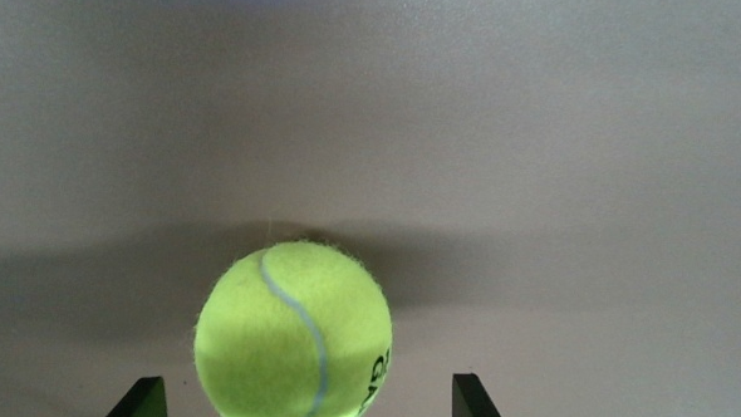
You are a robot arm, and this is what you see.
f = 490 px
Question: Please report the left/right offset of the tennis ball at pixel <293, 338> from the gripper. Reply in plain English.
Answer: 0.4 cm left.

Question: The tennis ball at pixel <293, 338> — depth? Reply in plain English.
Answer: About 14.1 cm.

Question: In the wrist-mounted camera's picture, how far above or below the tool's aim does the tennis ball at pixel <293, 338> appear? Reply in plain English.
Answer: Estimate: 2.4 cm up.

